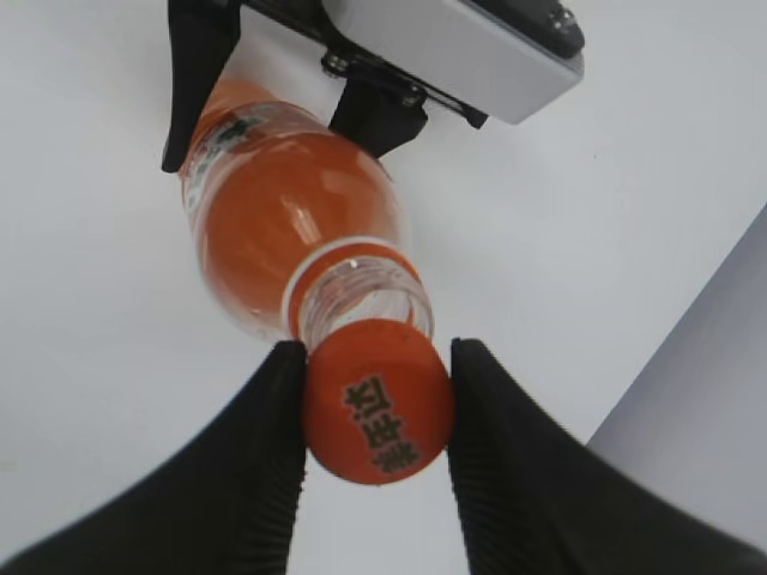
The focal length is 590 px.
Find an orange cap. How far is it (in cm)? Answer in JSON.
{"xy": [379, 401], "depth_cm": 10.5}
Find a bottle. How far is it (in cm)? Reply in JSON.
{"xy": [294, 212], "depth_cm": 15.1}
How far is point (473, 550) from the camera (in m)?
0.100
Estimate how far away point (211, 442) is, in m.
0.082
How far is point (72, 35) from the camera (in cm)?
28.2
